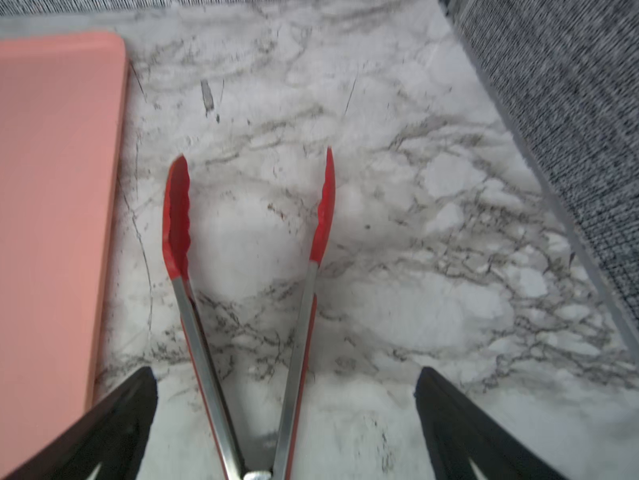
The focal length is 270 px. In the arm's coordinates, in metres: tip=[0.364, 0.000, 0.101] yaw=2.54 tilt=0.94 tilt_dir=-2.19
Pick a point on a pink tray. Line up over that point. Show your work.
Pink tray: pixel (20, 104)
Where the gripper would land: (283, 381)
Gap right in the picture ≈ -0.252 m
Gap up in the picture ≈ 0.224 m
Picture right, in the arm's axes = (cos(yaw), sin(yaw)) = (cos(2.54), sin(2.54)) = (-0.824, 0.566)
Picture up, in the arm's axes = (-sin(yaw), cos(yaw)) = (-0.566, -0.824)
Move = gap right · picture right + gap up · picture up = -0.252 · (-0.824, 0.566) + 0.224 · (-0.566, -0.824) = (0.081, -0.327) m
Goal = tip + move = (0.364, 0.000) + (0.081, -0.327) = (0.445, -0.327) m
Length of the move = √(0.081² + (-0.327)²) = 0.337 m
Lined up already (within 0.02 m)? 0.337 ≥ 0.02, so no
